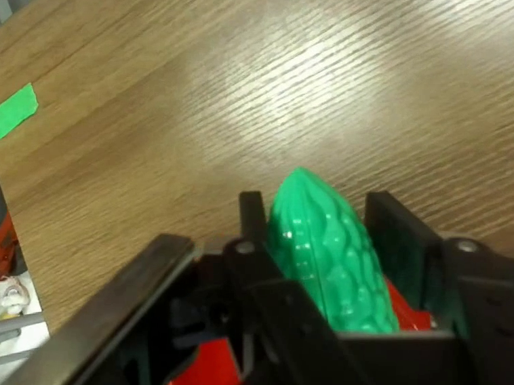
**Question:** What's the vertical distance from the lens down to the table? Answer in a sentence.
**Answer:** The camera is at 26.7 centimetres.

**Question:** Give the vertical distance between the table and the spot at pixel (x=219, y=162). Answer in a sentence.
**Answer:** It's 0.0 centimetres up.

